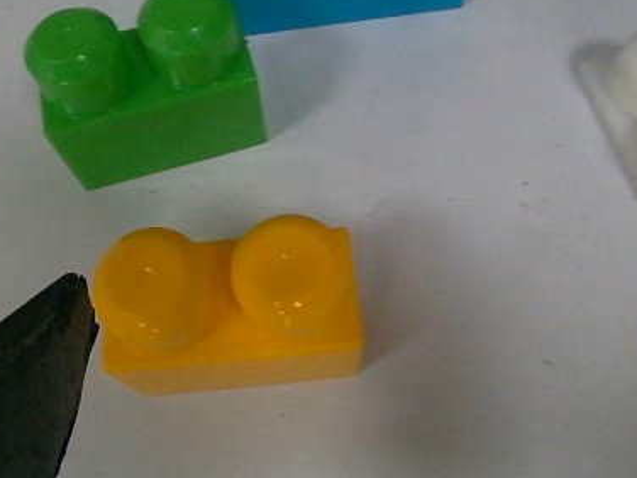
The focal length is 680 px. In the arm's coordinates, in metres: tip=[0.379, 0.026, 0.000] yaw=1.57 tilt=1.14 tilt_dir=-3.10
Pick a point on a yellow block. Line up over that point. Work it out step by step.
Yellow block: at (258, 309)
Spot straight below the gripper: (358, 458)
Offset right in the picture ≈ -0.021 m
Offset up in the picture ≈ 0.017 m
Picture right, in the arm's axes = (cos(yaw), sin(yaw)) = (cos(1.57), sin(1.57)) = (0.001, 1.000)
Picture up, in the arm's axes = (-sin(yaw), cos(yaw)) = (-1.000, 0.001)
Move = offset right × picture right + offset up × picture up = -0.021 × (0.001, 1.000) + 0.017 × (-1.000, 0.001) = (-0.017, -0.021) m
Target = tip + move = (0.379, 0.026) + (-0.017, -0.021) = (0.362, 0.005) m
Distance to move = √((-0.017)² + (-0.021)²) = 0.027 m
Lined up to begin with (within 0.02 m)? 0.027 ≥ 0.02, so no
